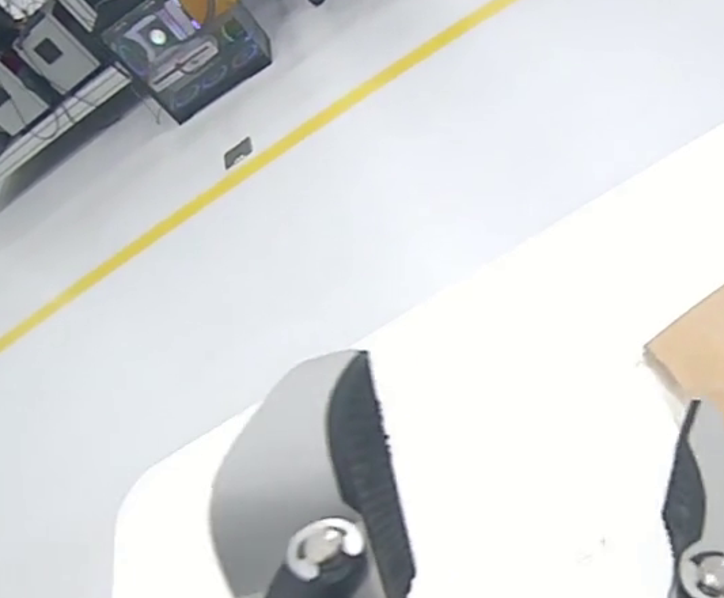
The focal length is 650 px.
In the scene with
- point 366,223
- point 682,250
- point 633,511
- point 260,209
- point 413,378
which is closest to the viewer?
point 633,511

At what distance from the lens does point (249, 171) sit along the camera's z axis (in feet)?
7.693

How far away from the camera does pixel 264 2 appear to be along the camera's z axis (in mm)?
3232

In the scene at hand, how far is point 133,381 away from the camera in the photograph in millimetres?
1979

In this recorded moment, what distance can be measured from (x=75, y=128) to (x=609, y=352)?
353.1cm

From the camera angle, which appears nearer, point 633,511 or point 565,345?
point 633,511

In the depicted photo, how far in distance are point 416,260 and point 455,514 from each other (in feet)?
3.968

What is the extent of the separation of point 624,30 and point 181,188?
5.146 feet

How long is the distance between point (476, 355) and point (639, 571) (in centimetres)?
22.2

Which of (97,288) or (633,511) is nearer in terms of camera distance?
(633,511)

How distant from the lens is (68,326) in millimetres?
2381

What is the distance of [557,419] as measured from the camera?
0.435m

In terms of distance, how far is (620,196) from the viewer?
53.2 centimetres

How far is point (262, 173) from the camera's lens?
2.296 meters

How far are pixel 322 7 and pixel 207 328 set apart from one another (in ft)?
5.107

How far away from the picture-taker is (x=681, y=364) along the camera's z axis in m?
0.231

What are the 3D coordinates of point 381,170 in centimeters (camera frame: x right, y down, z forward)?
(5.9, -35.4, 193.7)

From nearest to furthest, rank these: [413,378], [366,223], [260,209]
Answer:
[413,378] < [366,223] < [260,209]

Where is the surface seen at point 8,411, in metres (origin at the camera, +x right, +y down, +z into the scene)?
(-1.094, 0.359, 2.270)

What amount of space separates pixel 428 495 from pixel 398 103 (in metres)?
1.803

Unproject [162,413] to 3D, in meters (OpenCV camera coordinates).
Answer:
(-0.512, 0.301, 1.813)

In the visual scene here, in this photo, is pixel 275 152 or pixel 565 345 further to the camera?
pixel 275 152

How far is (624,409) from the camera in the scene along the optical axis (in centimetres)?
40.8
